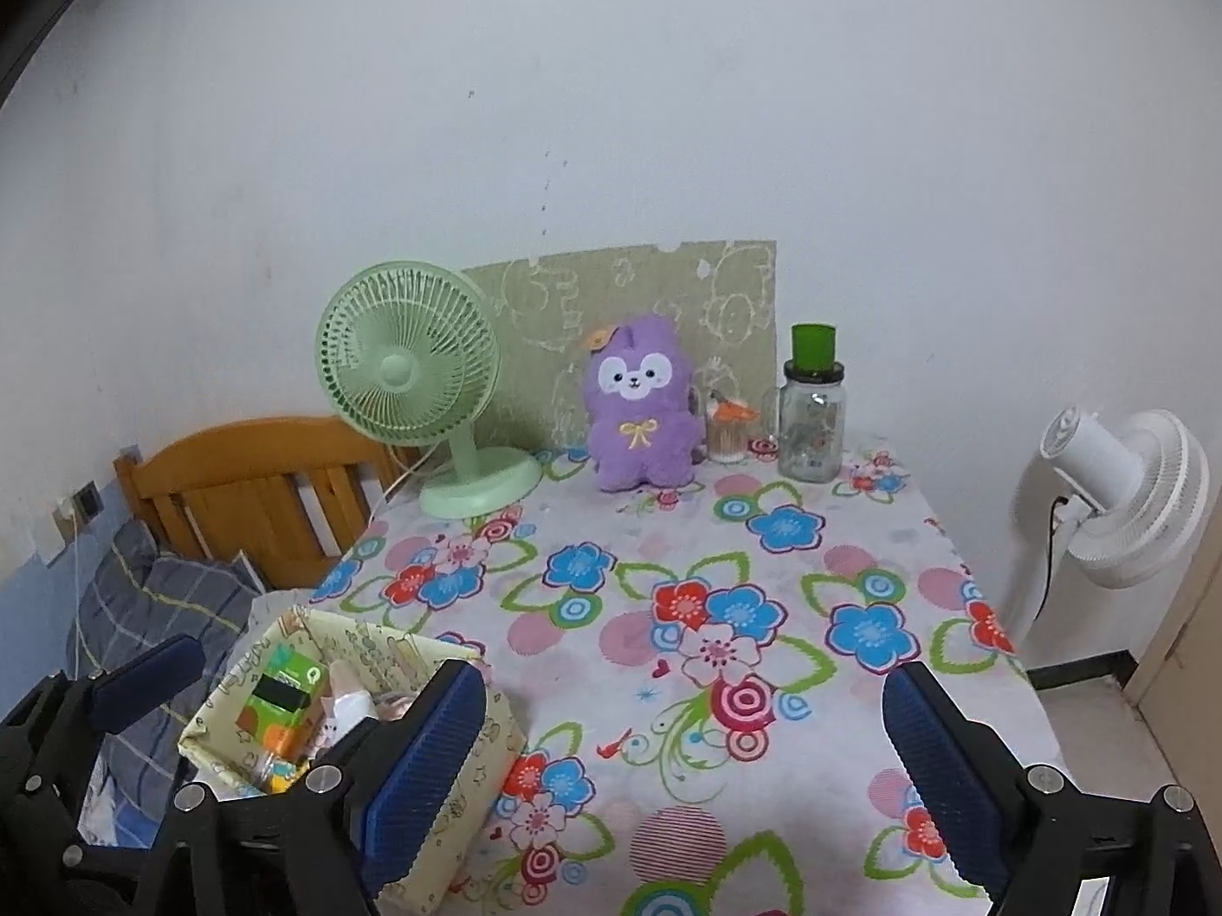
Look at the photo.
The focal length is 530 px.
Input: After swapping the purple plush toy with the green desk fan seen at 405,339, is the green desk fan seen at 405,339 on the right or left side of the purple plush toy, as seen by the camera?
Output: Right.
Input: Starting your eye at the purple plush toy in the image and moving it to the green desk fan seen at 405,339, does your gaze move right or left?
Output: Left.
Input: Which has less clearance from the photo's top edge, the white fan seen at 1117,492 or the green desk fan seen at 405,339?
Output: The green desk fan.
